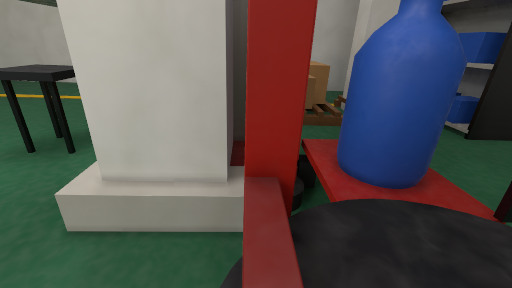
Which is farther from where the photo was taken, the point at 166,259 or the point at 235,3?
the point at 235,3

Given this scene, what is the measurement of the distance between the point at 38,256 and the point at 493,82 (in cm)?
305.1

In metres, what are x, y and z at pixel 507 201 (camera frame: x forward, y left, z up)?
(0.701, -0.744, -0.170)

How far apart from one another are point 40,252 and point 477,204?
5.061ft

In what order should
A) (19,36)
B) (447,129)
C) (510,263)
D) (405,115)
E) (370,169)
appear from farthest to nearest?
(19,36)
(447,129)
(370,169)
(405,115)
(510,263)

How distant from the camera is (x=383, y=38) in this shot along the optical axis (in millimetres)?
757

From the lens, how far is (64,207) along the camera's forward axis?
912 mm

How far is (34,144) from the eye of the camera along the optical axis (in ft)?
5.56

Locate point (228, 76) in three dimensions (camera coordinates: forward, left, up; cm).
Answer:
(93.7, 10.9, 26.7)

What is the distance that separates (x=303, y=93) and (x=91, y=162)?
1.66 m

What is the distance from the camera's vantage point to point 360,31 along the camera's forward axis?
2.53 m

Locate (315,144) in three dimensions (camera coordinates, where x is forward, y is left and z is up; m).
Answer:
(1.221, -0.307, -0.003)

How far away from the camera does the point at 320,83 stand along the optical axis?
2.49m

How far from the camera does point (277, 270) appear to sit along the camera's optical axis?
162 mm

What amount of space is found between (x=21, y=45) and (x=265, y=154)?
5241mm

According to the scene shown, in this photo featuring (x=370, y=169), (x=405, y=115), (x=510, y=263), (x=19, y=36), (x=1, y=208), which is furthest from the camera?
(x=19, y=36)

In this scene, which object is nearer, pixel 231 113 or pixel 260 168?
pixel 260 168

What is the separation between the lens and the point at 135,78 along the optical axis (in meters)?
0.83

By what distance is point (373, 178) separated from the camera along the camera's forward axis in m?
0.86

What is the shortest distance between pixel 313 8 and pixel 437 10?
30.80 inches

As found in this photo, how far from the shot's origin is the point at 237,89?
131.1cm

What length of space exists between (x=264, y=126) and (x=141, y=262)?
84.5cm

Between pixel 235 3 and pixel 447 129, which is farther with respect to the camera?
pixel 447 129
